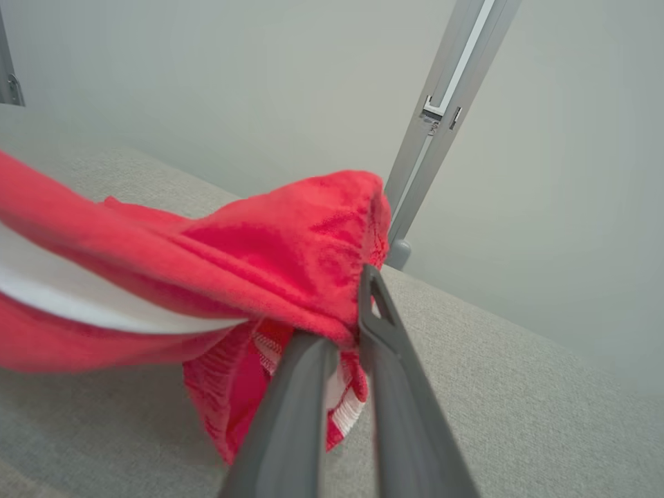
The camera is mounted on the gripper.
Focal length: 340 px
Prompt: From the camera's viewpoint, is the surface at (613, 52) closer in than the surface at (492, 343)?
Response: No.

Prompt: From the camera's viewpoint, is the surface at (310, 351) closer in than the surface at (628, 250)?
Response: Yes.

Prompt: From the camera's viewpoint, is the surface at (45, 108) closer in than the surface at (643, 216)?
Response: No.

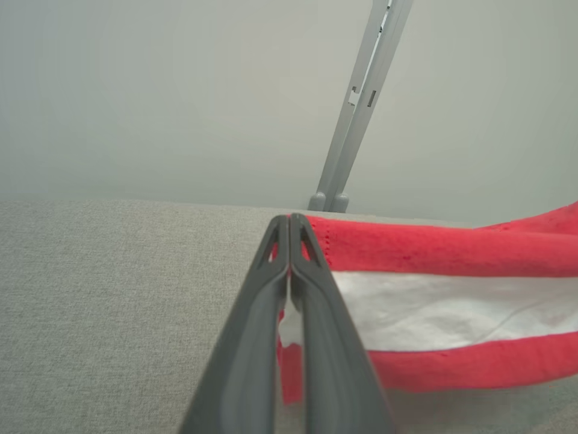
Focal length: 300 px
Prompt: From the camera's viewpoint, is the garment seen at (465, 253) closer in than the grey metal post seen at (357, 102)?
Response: Yes.

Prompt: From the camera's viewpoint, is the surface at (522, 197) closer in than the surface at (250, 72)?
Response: No.

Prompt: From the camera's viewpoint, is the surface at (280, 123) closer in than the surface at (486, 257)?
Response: No.

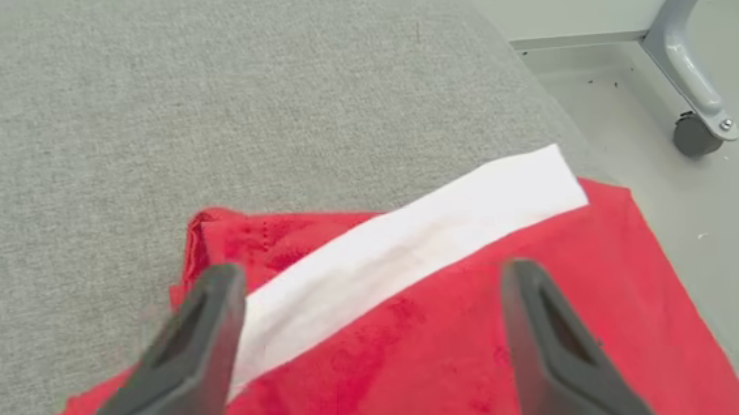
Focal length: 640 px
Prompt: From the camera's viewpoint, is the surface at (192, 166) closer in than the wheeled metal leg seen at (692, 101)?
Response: Yes.

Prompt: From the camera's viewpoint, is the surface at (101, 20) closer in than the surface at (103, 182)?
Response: No.

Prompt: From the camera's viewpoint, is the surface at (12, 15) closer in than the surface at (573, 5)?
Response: Yes.

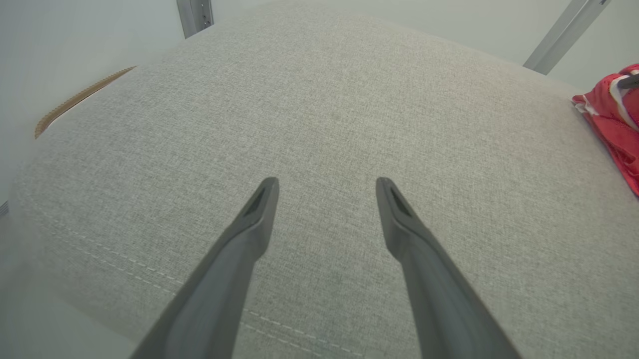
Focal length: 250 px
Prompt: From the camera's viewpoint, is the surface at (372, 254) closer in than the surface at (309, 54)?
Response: Yes.

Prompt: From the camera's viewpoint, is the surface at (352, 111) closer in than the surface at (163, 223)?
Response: No.

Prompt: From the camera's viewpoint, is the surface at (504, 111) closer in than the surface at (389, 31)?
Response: Yes.

